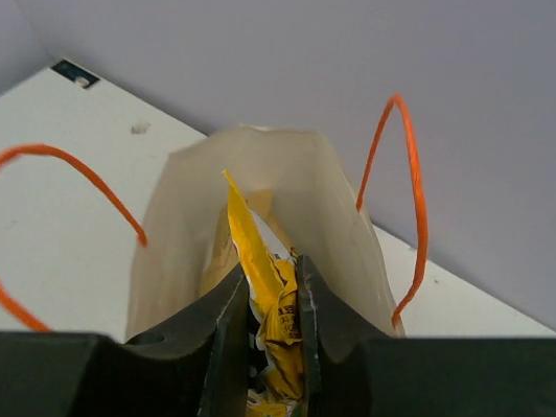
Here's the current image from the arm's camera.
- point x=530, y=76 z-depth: 11.8 in.
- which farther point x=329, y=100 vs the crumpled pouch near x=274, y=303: Point x=329, y=100.
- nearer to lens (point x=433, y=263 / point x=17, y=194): Point x=433, y=263.
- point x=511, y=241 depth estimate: 16.5 in.
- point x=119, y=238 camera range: 21.9 in.
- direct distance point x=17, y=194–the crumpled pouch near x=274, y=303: 24.5 in.
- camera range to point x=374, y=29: 14.1 in.
